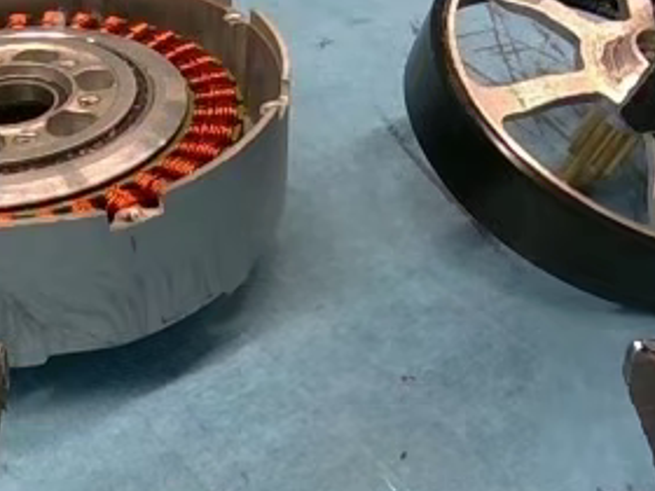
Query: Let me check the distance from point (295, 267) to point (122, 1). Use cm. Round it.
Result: As the crow flies, point (295, 267) to point (122, 1) is 6 centimeters.
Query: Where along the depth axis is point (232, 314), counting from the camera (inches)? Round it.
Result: The range from the camera to point (232, 314) is 6 inches.
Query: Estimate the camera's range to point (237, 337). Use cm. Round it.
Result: Point (237, 337) sits 16 centimeters from the camera.
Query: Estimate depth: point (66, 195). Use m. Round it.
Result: Point (66, 195) lies at roughly 0.13 meters from the camera.
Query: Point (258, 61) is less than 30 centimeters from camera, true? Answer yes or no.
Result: yes
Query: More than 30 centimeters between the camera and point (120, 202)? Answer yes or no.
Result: no
